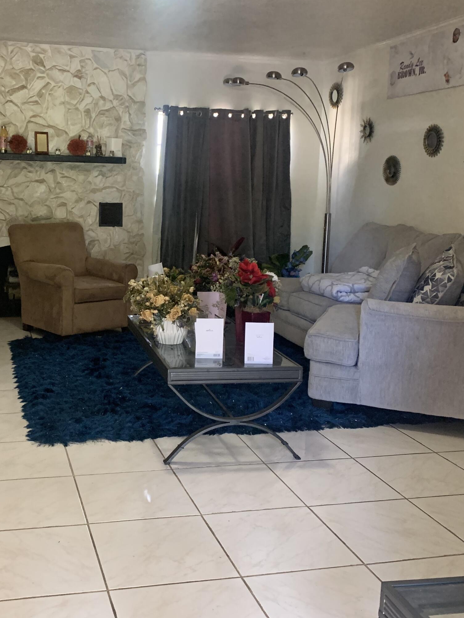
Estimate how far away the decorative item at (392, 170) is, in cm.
560.3
